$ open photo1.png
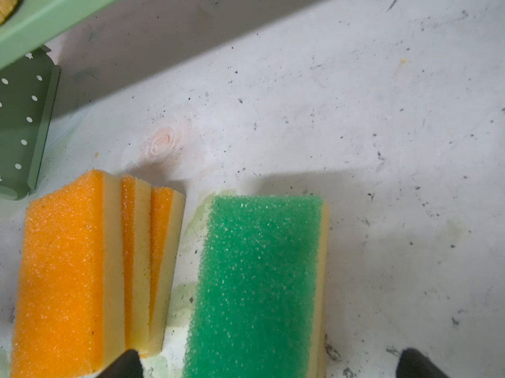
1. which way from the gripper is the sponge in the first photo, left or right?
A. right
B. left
B
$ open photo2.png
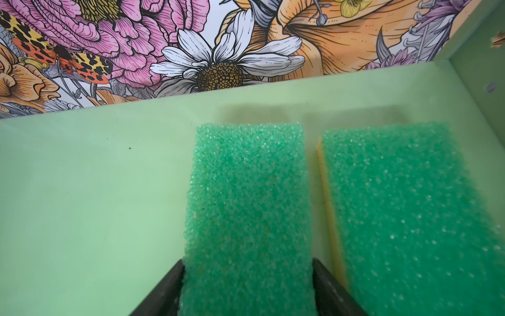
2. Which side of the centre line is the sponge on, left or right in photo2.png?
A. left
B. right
B
